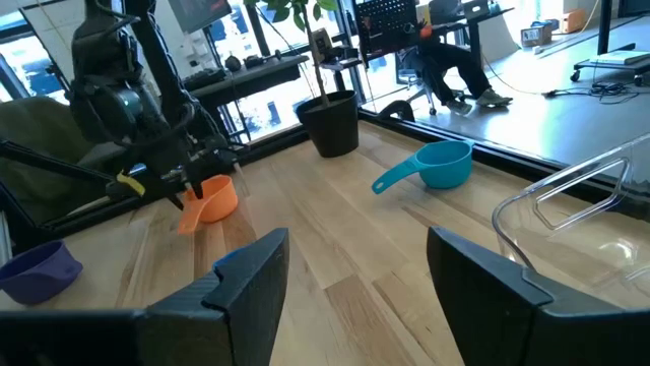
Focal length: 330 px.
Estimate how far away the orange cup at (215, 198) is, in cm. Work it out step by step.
True size ≈ 8.6 cm
Edges: (183, 213), (234, 190)
Size in the image = √((234 - 183)² + (213 - 190)²) = 56 px
Distance = focal length × true size / size in the image = 330 × 8.6 / 56 = 50.7 cm
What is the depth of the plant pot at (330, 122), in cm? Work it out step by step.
True size ≈ 9.7 cm
Edges: (306, 131), (357, 119)
Size in the image = √((357 - 306)² + (131 - 119)²) = 52 px
Distance = focal length × true size / size in the image = 330 × 9.7 / 52 = 61.6 cm
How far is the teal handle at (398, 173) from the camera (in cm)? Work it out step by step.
True size ≈ 6.8 cm
Edges: (372, 188), (419, 162)
Size in the image = √((419 - 372)² + (188 - 162)²) = 54 px
Distance = focal length × true size / size in the image = 330 × 6.8 / 54 = 41.6 cm
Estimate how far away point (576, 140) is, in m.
1.995
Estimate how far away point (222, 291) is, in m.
0.063
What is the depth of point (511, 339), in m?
0.065
